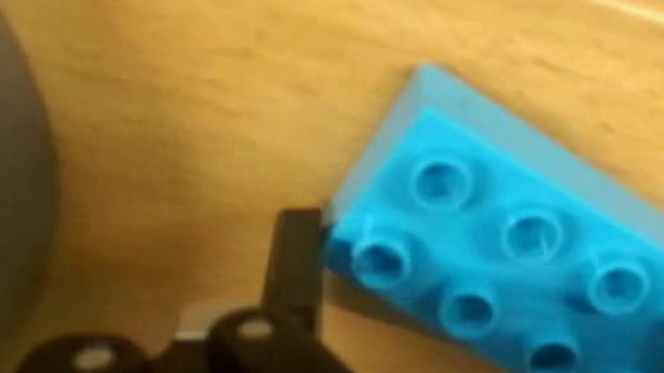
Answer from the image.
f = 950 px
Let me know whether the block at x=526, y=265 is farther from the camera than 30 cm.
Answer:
no
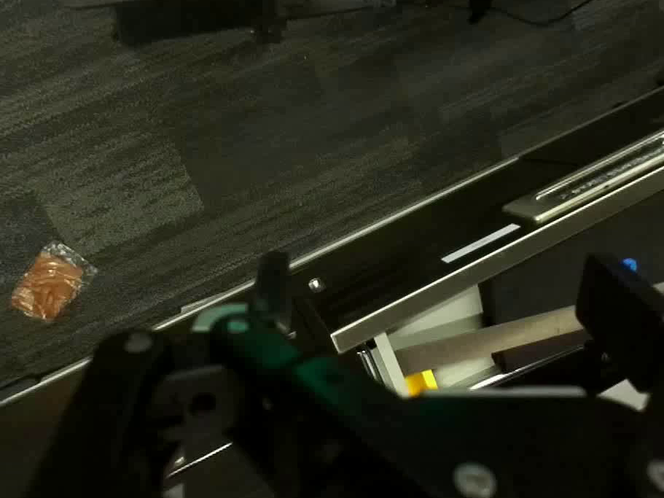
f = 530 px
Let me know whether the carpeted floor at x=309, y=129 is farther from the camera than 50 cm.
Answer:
yes
